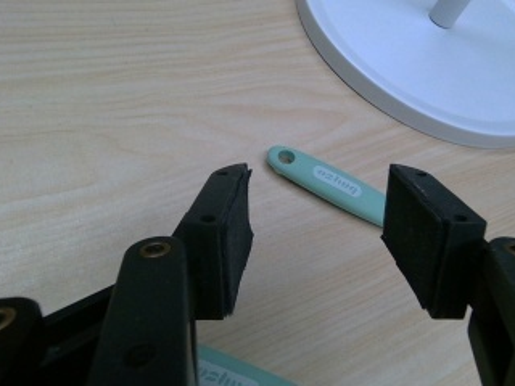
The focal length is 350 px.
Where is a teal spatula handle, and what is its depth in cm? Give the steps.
Location: (330, 182)
Endpoints: (321, 196), (336, 167)
Size in the image = √((336 - 321)² + (196 - 167)²) = 33 px
Physical size ≈ 1.5 cm
Distance from the camera = focal length × physical size / size in the image = 350 × 1.5 / 33 = 15.9 cm
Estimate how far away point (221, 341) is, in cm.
12.3
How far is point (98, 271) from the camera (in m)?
0.12
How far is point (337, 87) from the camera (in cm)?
20.2
